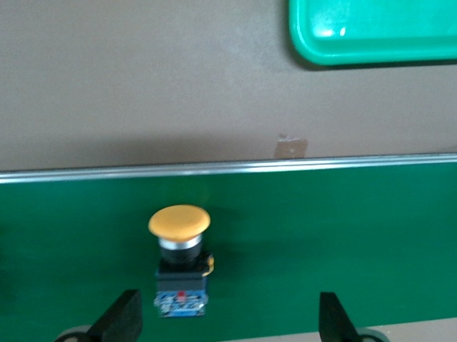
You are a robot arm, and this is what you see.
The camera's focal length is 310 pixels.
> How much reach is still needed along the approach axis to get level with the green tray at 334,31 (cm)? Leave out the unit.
12
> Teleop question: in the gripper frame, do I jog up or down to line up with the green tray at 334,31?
up
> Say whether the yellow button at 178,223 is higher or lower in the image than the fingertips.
higher
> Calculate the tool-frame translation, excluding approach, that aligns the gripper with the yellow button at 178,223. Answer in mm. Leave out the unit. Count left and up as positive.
(+38, +33)
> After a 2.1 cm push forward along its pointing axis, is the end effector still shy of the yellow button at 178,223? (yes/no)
yes
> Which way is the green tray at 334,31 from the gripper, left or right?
right
